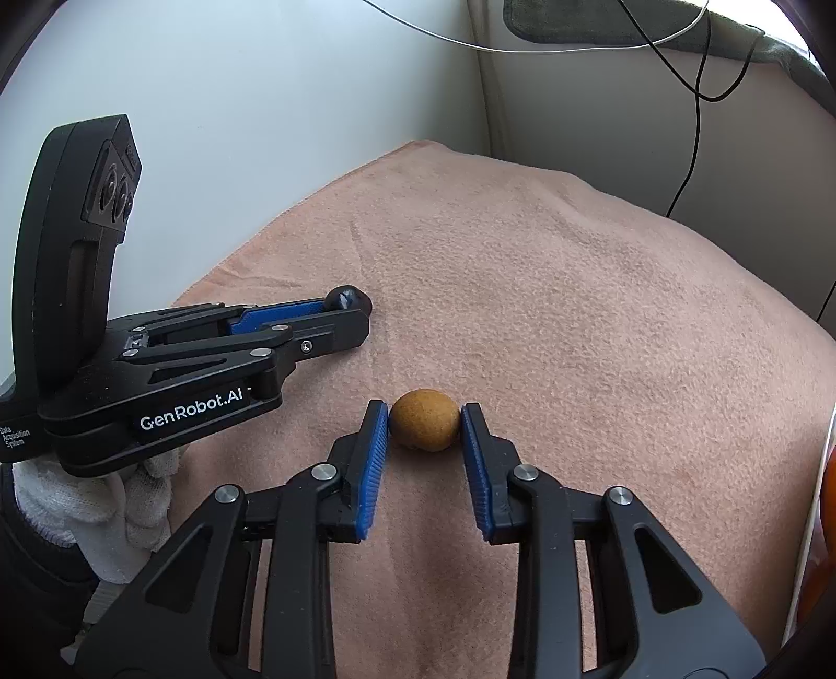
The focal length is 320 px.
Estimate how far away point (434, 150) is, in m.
0.279
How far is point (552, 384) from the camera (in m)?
0.125
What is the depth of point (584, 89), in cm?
23.7
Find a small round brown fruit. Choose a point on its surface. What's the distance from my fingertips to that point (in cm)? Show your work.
Where the fingertips would meet: at (422, 418), depth ≈ 12.9 cm
Small round brown fruit: at (425, 416), depth ≈ 11.1 cm
Forward = object depth - fingertip depth = 11.1 - 12.9 = -1.8 cm
Right of the fingertips ≈ 0.1 cm
Down from the fingertips ≈ -0.6 cm
Total distance = √(forward² + right² + down²) = √((-1.8)² + 0.1² + (-0.6)²) = 1.9 cm
